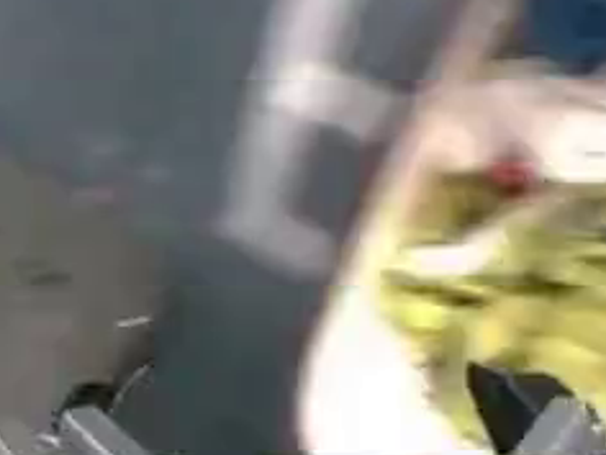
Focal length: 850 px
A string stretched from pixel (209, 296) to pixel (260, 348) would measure 61 mm.
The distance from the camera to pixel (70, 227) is 671 mm.
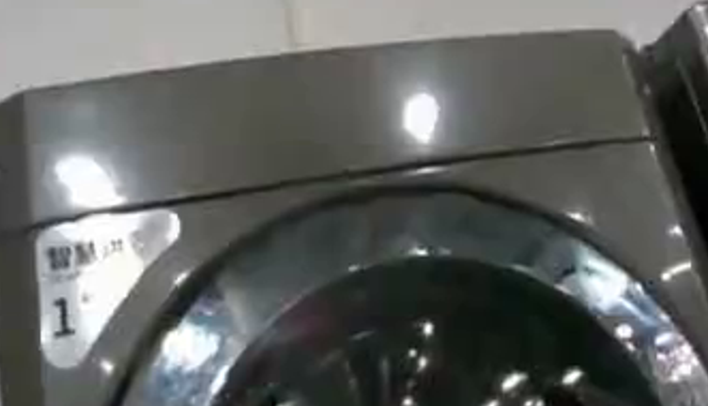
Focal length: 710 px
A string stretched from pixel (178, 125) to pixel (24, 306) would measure 196 mm.
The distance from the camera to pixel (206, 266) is 587 mm.
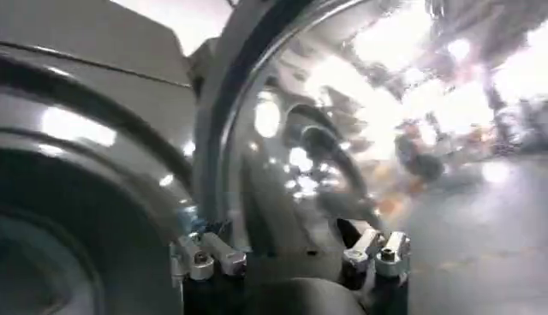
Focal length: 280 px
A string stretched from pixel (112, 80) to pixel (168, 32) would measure 203 mm.
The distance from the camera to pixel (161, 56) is 502 mm.
